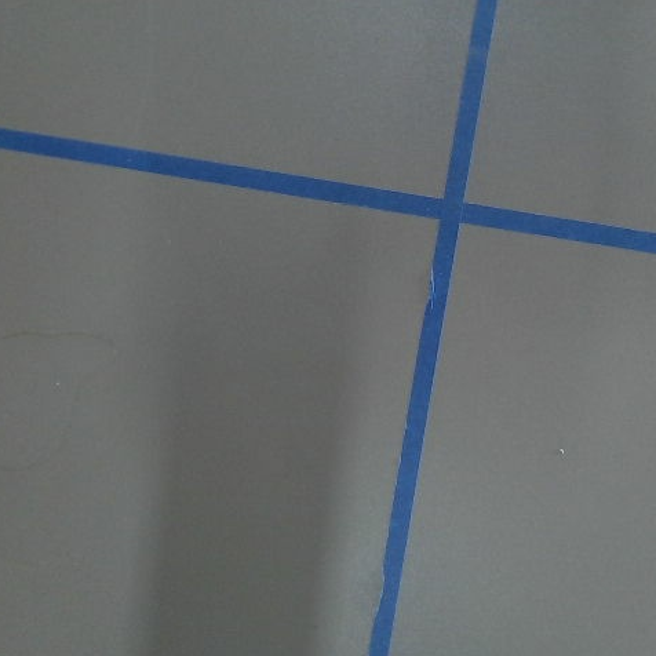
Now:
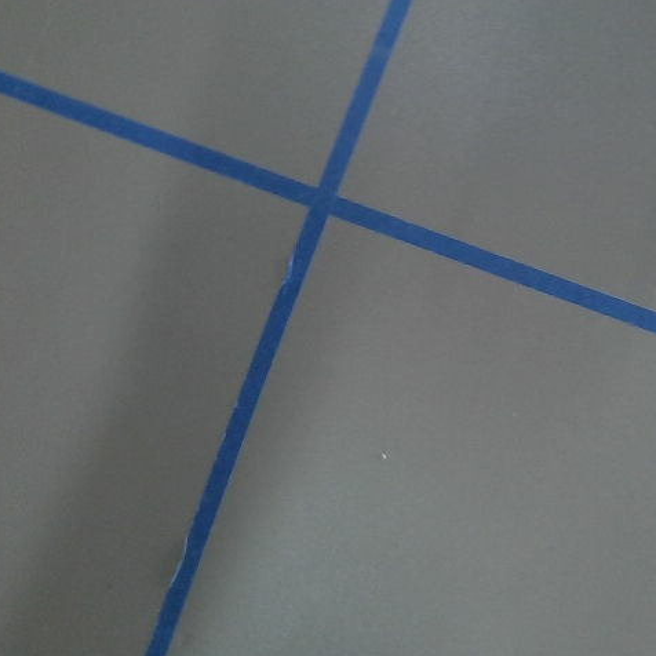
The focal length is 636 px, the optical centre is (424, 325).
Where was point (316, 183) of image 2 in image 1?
[441, 195]
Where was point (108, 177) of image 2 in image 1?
[239, 230]
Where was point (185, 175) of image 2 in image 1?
[313, 213]
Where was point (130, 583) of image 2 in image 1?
[336, 620]
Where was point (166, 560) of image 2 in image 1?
[367, 591]
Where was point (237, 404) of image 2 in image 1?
[407, 426]
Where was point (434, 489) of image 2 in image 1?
[616, 473]
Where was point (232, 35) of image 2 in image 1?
[331, 67]
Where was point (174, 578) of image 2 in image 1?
[378, 607]
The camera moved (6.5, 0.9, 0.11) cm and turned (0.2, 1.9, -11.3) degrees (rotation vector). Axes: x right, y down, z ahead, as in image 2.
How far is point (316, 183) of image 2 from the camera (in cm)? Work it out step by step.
Same point in image 1: (441, 195)
Lens distortion: small
Corrected for the turn = (441, 195) rotated by (-0.2, -1.9, 11.3) degrees = (445, 201)
Parallax in x = 445 - 316 = 129 px
Pixels from centre = 445 - 424 = 21 px
Depth = (focal length × move right - pixels from centre × move ahead) / parallax = (636 × 6.5 - 21 × 0.11) / 129 = (4134 - 2.31) / 129 = 4131.69 / 129 = 32.0 cm
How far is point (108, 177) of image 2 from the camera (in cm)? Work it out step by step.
Same point in image 1: (239, 230)
Lens distortion: small
Corrected for the turn = (239, 230) rotated by (-0.2, -1.9, 11.3) degrees = (238, 195)
Parallax in x = 238 - 108 = 130 px
Pixels from centre = 238 - 424 = -186 px
Depth = (focal length × move right - pixels from centre × move ahead) / parallax = (636 × 6.5 - (-186) × 0.11) / 130 = (4134 - (-20.46)) / 130 = 4154.46 / 130 = 32.0 cm
